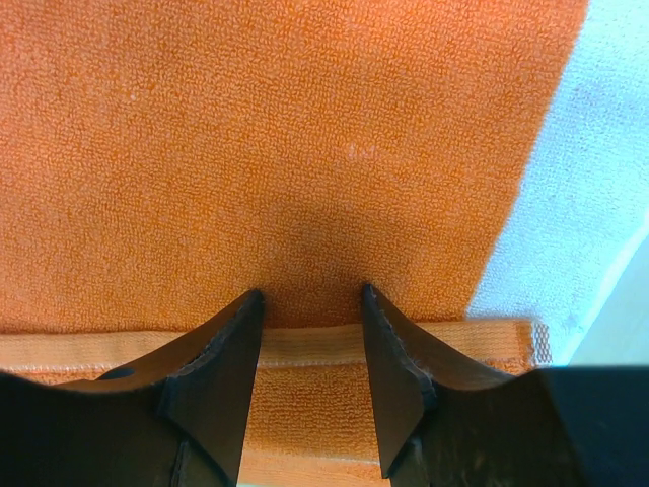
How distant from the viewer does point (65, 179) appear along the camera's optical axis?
0.133 meters

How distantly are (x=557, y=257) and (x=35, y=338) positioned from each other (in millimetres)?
199

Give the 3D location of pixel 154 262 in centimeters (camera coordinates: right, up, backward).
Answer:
(-6.2, -0.6, -14.4)

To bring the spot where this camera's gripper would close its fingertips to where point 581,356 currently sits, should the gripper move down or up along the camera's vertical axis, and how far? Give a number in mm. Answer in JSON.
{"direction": "down", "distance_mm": 25}

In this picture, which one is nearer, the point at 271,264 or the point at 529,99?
the point at 529,99

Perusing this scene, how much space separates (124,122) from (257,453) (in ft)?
0.462

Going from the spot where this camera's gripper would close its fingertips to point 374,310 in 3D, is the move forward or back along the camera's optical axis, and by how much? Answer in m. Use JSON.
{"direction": "back", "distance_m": 0.028}

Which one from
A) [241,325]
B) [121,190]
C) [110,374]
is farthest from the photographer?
[121,190]

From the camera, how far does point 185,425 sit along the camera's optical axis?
0.226ft

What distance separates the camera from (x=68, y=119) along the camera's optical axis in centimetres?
12.6

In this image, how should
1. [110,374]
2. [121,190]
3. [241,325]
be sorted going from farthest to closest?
[121,190]
[241,325]
[110,374]

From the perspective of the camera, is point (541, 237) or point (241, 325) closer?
point (241, 325)

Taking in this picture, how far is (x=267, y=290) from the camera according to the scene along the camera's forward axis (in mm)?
147

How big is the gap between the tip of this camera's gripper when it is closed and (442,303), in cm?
4.9

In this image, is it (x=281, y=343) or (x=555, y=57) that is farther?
(x=281, y=343)

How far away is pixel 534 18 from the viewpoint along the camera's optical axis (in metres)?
0.115

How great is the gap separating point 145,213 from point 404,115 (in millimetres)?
92

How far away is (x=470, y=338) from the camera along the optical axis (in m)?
0.152

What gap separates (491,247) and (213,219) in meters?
0.098

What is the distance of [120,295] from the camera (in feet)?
0.488

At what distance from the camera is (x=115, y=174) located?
13.2 centimetres

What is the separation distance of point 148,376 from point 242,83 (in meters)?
0.089

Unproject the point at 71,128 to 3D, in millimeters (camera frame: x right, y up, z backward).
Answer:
(-82, 38, -127)

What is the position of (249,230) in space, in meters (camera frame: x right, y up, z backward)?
(-0.027, 0.005, -0.139)

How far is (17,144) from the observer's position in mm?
129

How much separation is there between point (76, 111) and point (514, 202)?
14.5cm

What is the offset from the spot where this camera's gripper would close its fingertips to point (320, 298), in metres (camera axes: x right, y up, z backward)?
(0.003, 0.000, 0.000)
